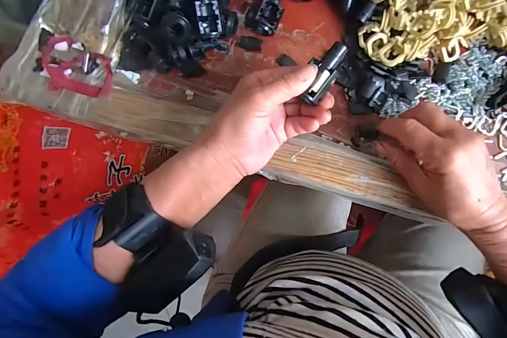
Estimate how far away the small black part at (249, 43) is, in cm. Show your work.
Endpoints: (237, 41), (261, 46)
Physical size ≈ 2.6 cm
Size in pixels = √((261 − 237)² + (46 − 41)²) = 25 px
Focal length ≈ 280 px
Distance = focal length × physical size / size in pixels = 280 × 2.6 / 25 = 29.1 cm
